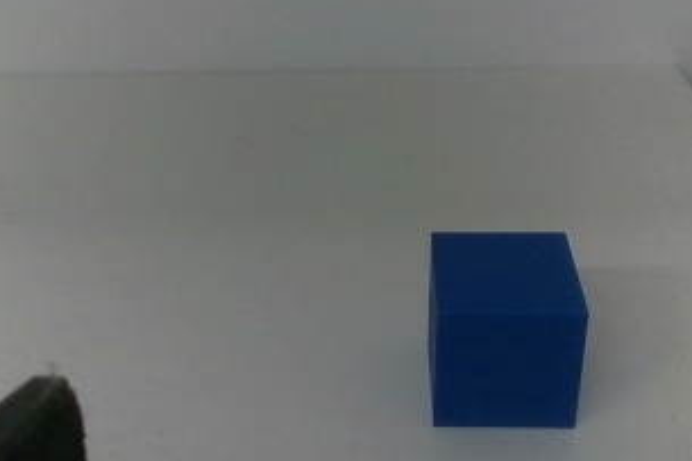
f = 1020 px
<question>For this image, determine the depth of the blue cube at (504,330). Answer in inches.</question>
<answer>About 13.1 in</answer>
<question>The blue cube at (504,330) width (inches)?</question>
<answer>About 2.0 in</answer>
